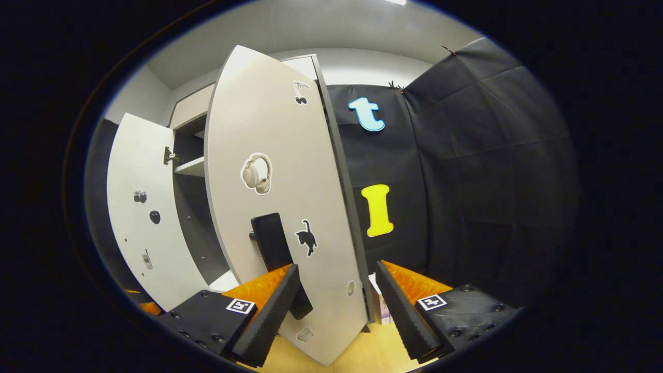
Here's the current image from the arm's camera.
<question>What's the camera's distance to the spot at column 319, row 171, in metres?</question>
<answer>Its depth is about 0.273 m.</answer>
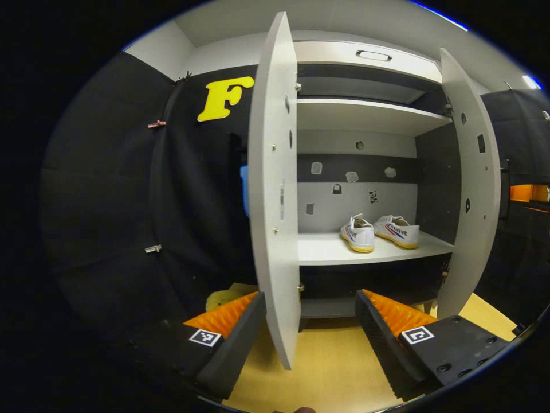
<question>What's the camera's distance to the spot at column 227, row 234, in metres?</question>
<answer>Its depth is about 0.853 m.</answer>
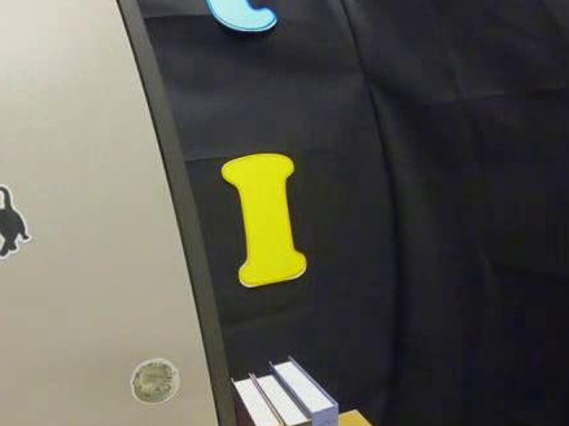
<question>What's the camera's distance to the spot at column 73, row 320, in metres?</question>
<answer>Its depth is about 0.279 m.</answer>
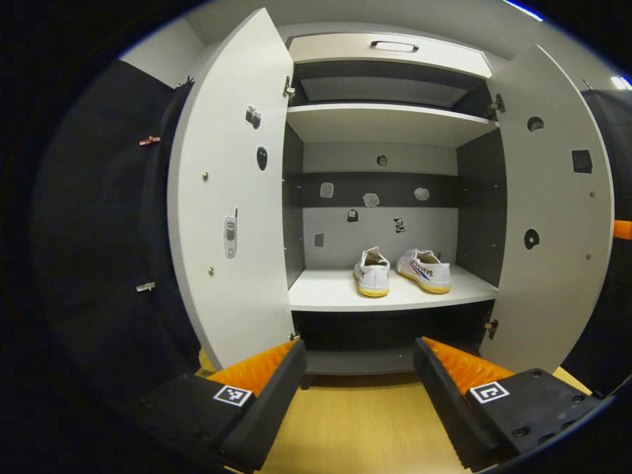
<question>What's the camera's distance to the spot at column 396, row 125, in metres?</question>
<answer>Its depth is about 0.469 m.</answer>
